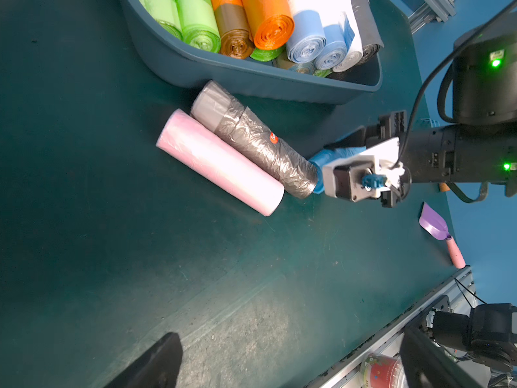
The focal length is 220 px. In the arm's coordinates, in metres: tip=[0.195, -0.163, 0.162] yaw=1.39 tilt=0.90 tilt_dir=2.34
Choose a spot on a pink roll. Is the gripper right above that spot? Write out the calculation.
Pink roll: pixel (186, 139)
Spot straight below the gripper: (198, 296)
Gap right in the picture ~ -0.032 m
Gap up in the picture ~ 0.128 m
Picture right, in the arm's axes = (cos(yaw), sin(yaw)) = (cos(1.39), sin(1.39)) = (0.180, 0.984)
Picture up, in the arm's axes = (-sin(yaw), cos(yaw)) = (-0.984, 0.180)
Move = gap right * picture right + gap up * picture up = -0.032 * (0.180, 0.984) + 0.128 * (-0.984, 0.180) = (-0.132, -0.008) m
New position = tip + move = (0.195, -0.163) + (-0.132, -0.008) = (0.063, -0.171) m
Distance to move = sqrt((-0.132)**2 + (-0.008)**2) = 0.132 m
Lined up (within 0.02 m)? 0.132 >= 0.02, so no
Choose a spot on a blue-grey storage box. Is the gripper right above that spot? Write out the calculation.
Blue-grey storage box: pixel (186, 65)
Spot straight below the gripper: (198, 296)
Gap right in the picture ~ -0.040 m
Gap up in the picture ~ 0.184 m
Picture right, in the arm's axes = (cos(yaw), sin(yaw)) = (cos(1.39), sin(1.39)) = (0.180, 0.984)
Picture up, in the arm's axes = (-sin(yaw), cos(yaw)) = (-0.984, 0.180)
Move = gap right * picture right + gap up * picture up = -0.040 * (0.180, 0.984) + 0.184 * (-0.984, 0.180) = (-0.188, -0.006) m
New position = tip + move = (0.195, -0.163) + (-0.188, -0.006) = (0.007, -0.169) m
Distance to move = sqrt((-0.188)**2 + (-0.006)**2) = 0.188 m
Lined up (within 0.02 m)? 0.188 >= 0.02, so no
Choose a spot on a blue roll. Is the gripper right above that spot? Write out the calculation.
Blue roll: pixel (307, 41)
Spot straight below the gripper: (198, 296)
Gap right in the picture ~ 0.074 m
Gap up in the picture ~ 0.257 m
Picture right, in the arm's axes = (cos(yaw), sin(yaw)) = (cos(1.39), sin(1.39)) = (0.180, 0.984)
Picture up, in the arm's axes = (-sin(yaw), cos(yaw)) = (-0.984, 0.180)
Move = gap right * picture right + gap up * picture up = 0.074 * (0.180, 0.984) + 0.257 * (-0.984, 0.180) = (-0.240, 0.119) m
New position = tip + move = (0.195, -0.163) + (-0.240, 0.119) = (-0.045, -0.044) m
Distance to move = sqrt((-0.240)**2 + 0.119**2) = 0.268 m
Lined up (within 0.02 m)? 0.268 >= 0.02, so no
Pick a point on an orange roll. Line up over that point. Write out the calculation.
Orange roll: pixel (270, 20)
Spot straight below the gripper: (198, 296)
Gap right in the picture ~ 0.027 m
Gap up in the picture ~ 0.251 m
Picture right, in the arm's axes = (cos(yaw), sin(yaw)) = (cos(1.39), sin(1.39)) = (0.180, 0.984)
Picture up, in the arm's axes = (-sin(yaw), cos(yaw)) = (-0.984, 0.180)
Move = gap right * picture right + gap up * picture up = 0.027 * (0.180, 0.984) + 0.251 * (-0.984, 0.180) = (-0.242, 0.072) m
New position = tip + move = (0.195, -0.163) + (-0.242, 0.072) = (-0.047, -0.091) m
Distance to move = sqrt((-0.242)**2 + 0.072**2) = 0.252 m
Lined up to begin with (within 0.02 m)? 0.252 >= 0.02, so no
